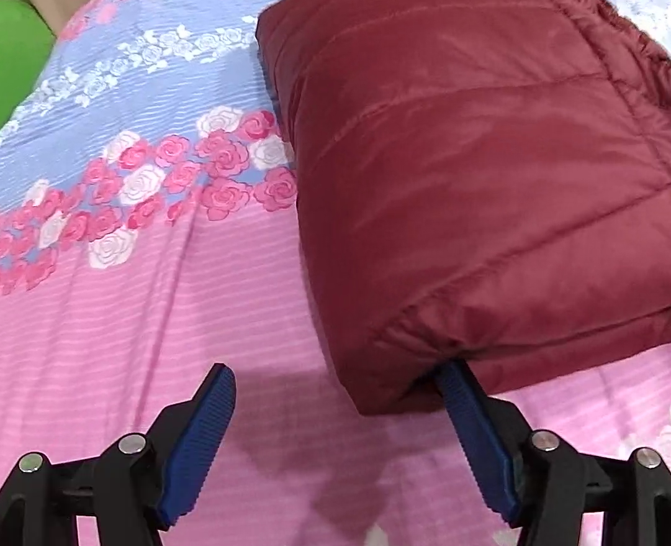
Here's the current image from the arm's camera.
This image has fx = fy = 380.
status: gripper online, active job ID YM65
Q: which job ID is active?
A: The active job ID is YM65.
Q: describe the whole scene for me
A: A folded maroon quilted garment lies on a pink and blue fabric printed with roses. Two black gripper fingers with blue ribbed pads reach in from the bottom, the right one touching or nearly touching the garment's lower edge. Something bright green shows in the top left corner.
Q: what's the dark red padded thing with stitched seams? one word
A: Jacket
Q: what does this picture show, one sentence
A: A gripper with blue-padded fingers is at the edge of a folded maroon padded garment on a pink and blue floral cover.
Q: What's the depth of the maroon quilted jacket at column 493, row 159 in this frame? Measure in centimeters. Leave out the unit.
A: 10.5
